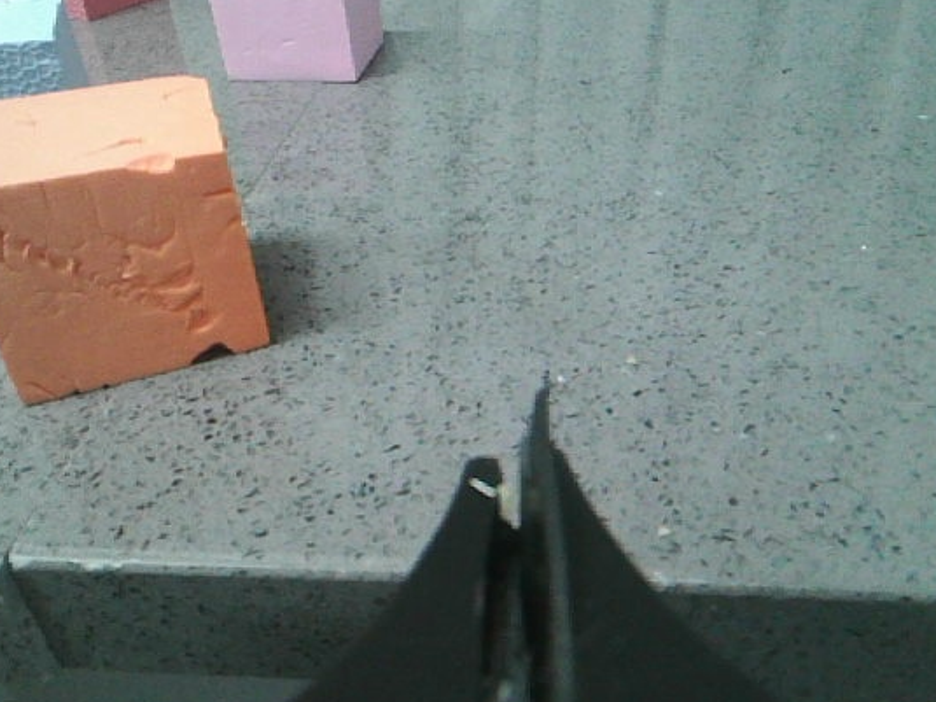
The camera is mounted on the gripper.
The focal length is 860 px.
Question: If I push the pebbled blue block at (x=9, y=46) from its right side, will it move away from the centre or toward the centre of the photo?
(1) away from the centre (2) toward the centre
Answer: 1

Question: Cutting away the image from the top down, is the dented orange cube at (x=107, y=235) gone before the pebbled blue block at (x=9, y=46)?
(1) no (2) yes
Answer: 1

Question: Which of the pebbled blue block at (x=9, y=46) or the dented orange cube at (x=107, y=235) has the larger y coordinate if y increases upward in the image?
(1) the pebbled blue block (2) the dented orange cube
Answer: 1

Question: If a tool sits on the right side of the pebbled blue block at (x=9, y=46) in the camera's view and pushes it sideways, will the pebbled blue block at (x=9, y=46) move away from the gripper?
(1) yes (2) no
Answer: 1

